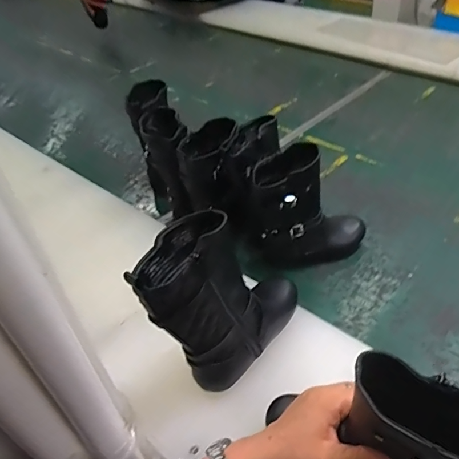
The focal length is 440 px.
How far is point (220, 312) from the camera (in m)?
0.424
